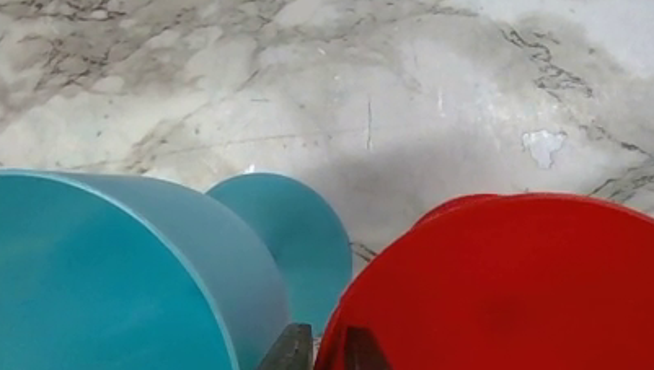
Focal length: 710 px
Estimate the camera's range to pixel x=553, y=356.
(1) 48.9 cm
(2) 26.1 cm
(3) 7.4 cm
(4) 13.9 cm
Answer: 4
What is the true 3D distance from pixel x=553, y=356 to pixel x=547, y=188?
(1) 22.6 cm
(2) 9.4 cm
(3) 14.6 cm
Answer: 3
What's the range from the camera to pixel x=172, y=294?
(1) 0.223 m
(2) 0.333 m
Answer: 1
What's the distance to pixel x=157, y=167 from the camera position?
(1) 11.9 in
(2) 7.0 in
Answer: 1
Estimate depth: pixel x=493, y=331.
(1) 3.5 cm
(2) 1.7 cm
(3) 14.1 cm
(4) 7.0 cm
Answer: 3
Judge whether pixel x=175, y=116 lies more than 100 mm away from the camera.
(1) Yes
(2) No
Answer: 1
